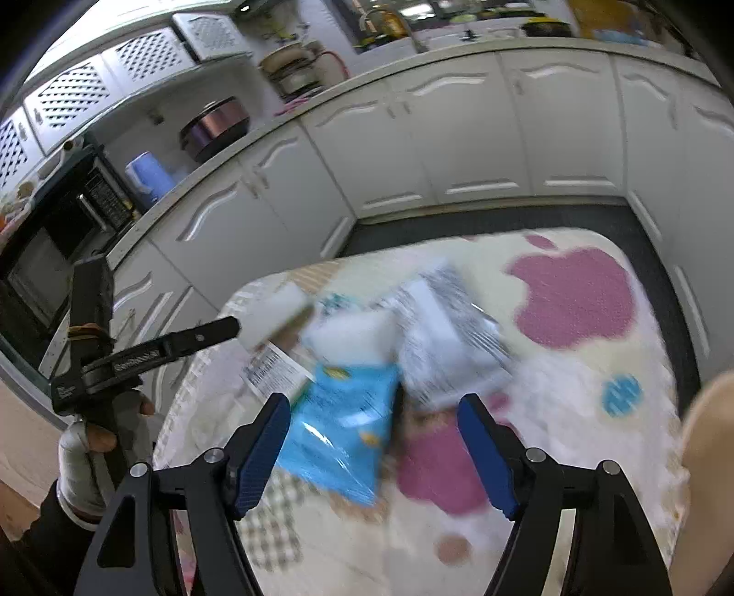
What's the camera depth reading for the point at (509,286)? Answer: 23.2 cm.
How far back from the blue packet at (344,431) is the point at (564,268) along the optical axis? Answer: 4.2 cm.
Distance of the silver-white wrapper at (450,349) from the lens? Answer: 18.1 cm.
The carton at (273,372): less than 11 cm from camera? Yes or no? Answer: No.
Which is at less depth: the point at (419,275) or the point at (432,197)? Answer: The point at (419,275).
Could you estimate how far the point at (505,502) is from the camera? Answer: 6.0 cm.
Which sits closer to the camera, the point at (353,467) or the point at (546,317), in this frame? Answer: The point at (353,467).
